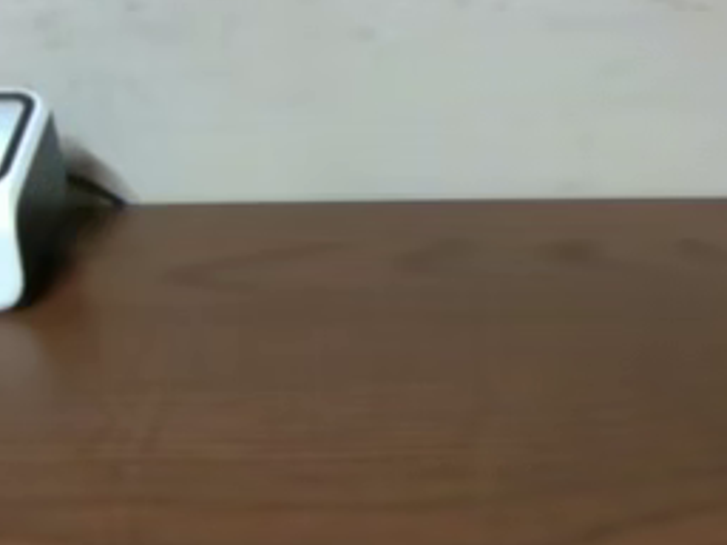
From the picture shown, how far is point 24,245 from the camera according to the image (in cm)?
49.4

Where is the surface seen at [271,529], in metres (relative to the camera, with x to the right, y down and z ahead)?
(-0.034, 0.097, 0.343)

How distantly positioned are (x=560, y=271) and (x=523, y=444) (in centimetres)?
16.1

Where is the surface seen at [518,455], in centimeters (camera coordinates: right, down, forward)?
(6.5, 7.6, 37.5)

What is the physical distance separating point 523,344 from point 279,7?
0.26 meters

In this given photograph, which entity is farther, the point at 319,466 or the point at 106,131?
the point at 106,131

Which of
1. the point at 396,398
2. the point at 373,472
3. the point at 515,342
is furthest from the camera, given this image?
the point at 515,342

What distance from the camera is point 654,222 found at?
57.1 cm

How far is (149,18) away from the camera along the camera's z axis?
1.881ft

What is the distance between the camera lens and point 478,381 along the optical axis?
424 millimetres

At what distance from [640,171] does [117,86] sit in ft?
1.10

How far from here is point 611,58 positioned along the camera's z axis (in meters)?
0.56

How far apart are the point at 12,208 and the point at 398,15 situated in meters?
0.25

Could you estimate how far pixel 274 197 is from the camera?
62.0cm

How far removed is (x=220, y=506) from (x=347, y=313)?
15.5cm

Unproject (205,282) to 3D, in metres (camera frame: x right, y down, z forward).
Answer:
(-0.087, 0.006, 0.525)

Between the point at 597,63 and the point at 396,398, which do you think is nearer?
the point at 396,398

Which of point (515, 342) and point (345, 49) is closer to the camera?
point (515, 342)

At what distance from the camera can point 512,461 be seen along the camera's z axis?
0.37m

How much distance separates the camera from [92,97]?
59.8cm

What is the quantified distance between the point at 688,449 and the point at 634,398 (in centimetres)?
4.1

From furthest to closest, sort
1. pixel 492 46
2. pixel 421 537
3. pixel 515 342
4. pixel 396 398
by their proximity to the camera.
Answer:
pixel 492 46
pixel 515 342
pixel 396 398
pixel 421 537

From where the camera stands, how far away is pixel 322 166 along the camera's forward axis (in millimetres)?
609
